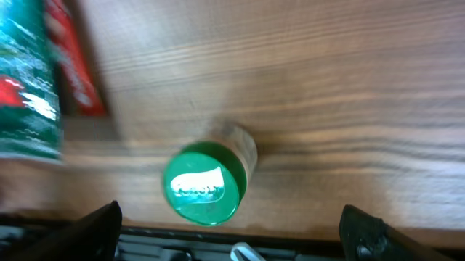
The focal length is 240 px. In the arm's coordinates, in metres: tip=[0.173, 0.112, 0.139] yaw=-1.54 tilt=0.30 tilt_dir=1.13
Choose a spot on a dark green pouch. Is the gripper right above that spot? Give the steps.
Dark green pouch: at (31, 133)
Spot straight below the gripper: (271, 122)
Error right in the image ≈ -0.251 m
Error up in the image ≈ -0.018 m
Image right, in the arm's axes = (cos(yaw), sin(yaw)) = (cos(-1.54), sin(-1.54)) = (0.031, -1.000)
Image up, in the arm's axes = (-sin(yaw), cos(yaw)) = (1.000, 0.031)
Move = error right * image right + error up * image up = -0.251 * (0.031, -1.000) + (-0.018) * (1.000, 0.031) = (-0.026, 0.250) m
Target = tip + move = (0.173, 0.112) + (-0.026, 0.250) = (0.147, 0.362) m
Distance to move = sqrt((-0.026)^2 + 0.250^2) = 0.251 m
Lined up (within 0.02 m)? 0.251 >= 0.02, so no
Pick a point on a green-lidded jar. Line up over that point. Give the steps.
Green-lidded jar: at (207, 174)
Spot straight below the gripper: (271, 122)
Error right in the image ≈ -0.036 m
Error up in the image ≈ -0.020 m
Image right, in the arm's axes = (cos(yaw), sin(yaw)) = (cos(-1.54), sin(-1.54)) = (0.031, -1.000)
Image up, in the arm's axes = (-sin(yaw), cos(yaw)) = (1.000, 0.031)
Move = error right * image right + error up * image up = -0.036 * (0.031, -1.000) + (-0.020) * (1.000, 0.031) = (-0.021, 0.035) m
Target = tip + move = (0.173, 0.112) + (-0.021, 0.035) = (0.152, 0.147) m
Distance to move = sqrt((-0.021)^2 + 0.035^2) = 0.041 m
Already lined up (within 0.02 m)? 0.041 >= 0.02, so no
